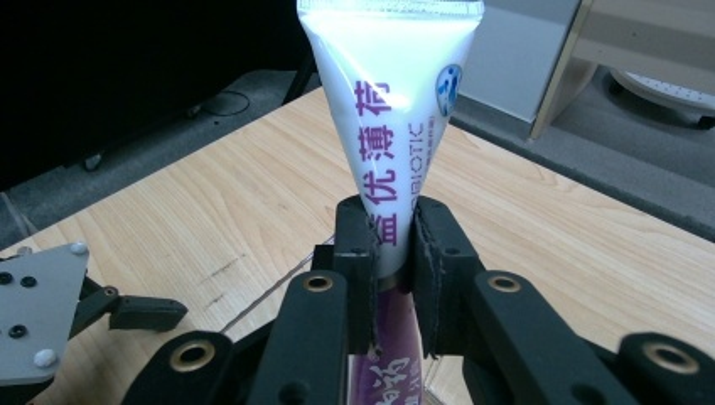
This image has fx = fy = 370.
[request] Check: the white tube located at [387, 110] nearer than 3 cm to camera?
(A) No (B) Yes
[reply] A
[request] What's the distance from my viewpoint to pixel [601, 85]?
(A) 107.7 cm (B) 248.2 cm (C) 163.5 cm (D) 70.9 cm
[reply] C
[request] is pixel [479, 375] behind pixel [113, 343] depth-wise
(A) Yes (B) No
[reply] B
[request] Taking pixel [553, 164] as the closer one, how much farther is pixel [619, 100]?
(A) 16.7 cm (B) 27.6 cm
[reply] B
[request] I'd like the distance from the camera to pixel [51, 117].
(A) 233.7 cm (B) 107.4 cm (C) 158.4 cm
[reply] B
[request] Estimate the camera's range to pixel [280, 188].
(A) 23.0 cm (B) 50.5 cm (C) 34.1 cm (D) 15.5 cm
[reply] C
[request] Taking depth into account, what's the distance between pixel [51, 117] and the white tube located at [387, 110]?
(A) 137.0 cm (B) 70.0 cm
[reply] A
